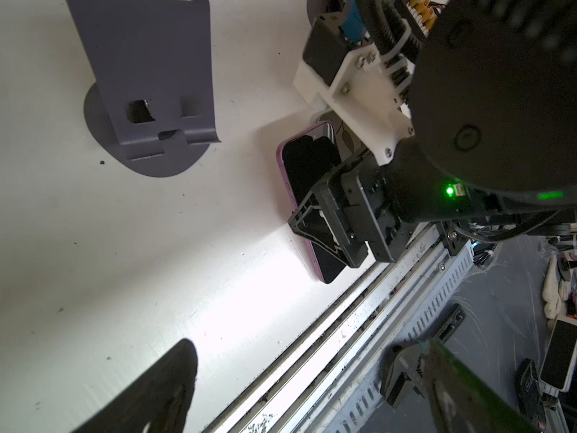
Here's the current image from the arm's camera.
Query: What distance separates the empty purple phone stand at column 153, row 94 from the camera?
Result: The empty purple phone stand at column 153, row 94 sits about 14.5 cm away.
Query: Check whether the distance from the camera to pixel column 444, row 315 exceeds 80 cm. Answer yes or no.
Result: No
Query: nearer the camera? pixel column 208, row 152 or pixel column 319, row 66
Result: Pixel column 319, row 66 is closer.
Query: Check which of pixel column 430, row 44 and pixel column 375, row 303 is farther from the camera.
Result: It would be pixel column 375, row 303.
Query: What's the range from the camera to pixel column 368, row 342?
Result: That's 28.3 cm.
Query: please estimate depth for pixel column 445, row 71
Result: Its depth is about 6.3 cm.
